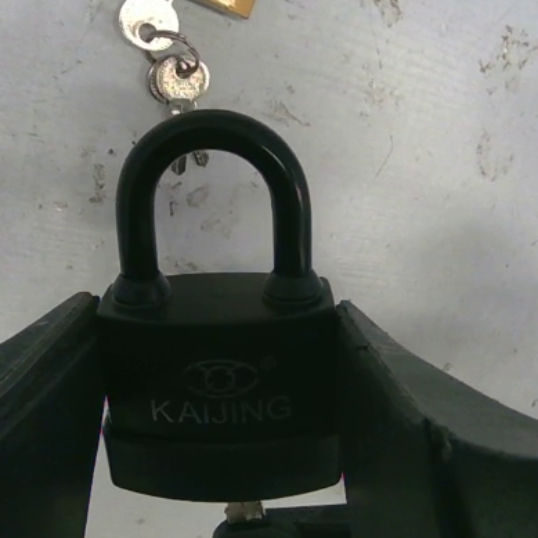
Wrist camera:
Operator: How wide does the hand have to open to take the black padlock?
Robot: 2.0 inches.
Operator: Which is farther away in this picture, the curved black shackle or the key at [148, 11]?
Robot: The key.
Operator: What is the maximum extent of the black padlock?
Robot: 3.4 inches.
